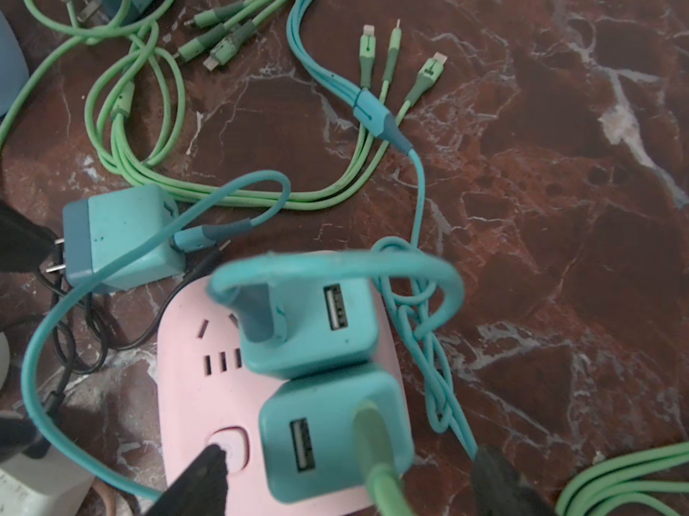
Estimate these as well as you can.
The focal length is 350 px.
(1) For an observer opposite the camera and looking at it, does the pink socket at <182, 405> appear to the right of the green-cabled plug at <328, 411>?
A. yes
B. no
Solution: A
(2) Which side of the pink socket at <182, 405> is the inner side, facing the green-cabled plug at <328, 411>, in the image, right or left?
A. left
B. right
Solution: B
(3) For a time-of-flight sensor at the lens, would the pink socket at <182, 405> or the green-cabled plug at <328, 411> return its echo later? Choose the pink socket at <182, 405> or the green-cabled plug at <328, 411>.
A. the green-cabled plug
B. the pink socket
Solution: B
